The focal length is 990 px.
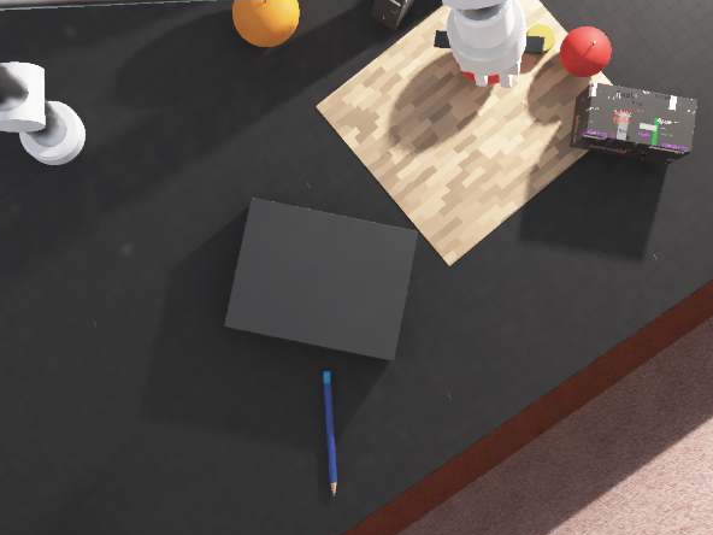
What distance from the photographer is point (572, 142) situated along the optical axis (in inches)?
48.06

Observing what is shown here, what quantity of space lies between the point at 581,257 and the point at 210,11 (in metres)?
0.551

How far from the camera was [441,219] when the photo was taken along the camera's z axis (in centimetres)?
121.4

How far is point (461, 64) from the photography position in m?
0.944

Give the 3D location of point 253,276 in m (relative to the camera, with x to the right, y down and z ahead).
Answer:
(-0.120, 0.011, 1.146)

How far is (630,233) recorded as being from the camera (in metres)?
1.231

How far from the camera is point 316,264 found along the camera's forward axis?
115.3 centimetres

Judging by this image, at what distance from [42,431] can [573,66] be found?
77.2cm

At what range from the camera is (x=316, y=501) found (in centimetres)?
117.1

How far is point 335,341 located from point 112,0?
527 millimetres

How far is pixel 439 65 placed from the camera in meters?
1.233

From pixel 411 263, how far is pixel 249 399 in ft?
0.823

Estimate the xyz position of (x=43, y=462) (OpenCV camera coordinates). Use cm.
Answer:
(-36.7, 22.9, 115.2)

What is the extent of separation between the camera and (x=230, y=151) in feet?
3.950
